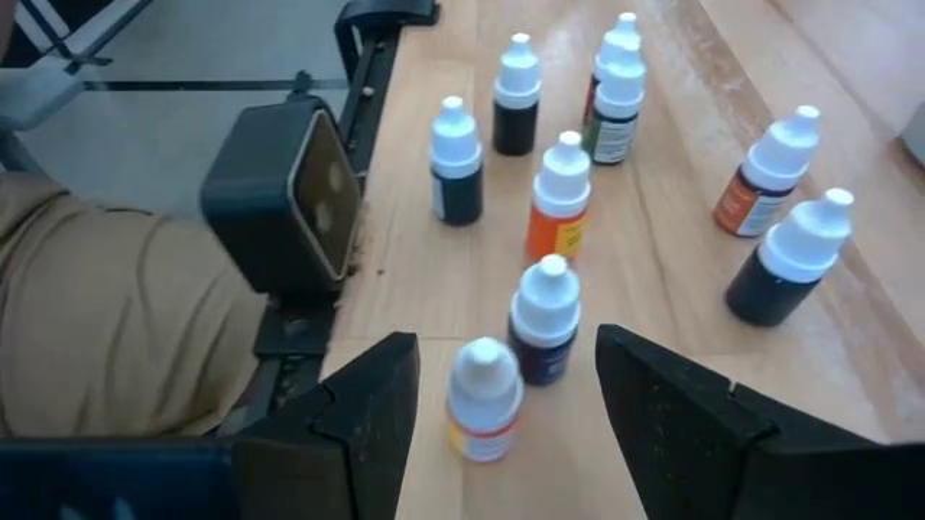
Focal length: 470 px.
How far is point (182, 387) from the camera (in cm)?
40.9
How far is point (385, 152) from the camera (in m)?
0.211
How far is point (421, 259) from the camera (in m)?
0.173
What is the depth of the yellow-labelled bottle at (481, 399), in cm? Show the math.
Actual span ≈ 1.7 cm
Endpoints: (447, 399), (522, 399)
Apparent span = 522 - 447 = 75 px
Distance from the camera = focal length · actual span / apparent span = 470 · 1.7 / 75 = 10.7 cm
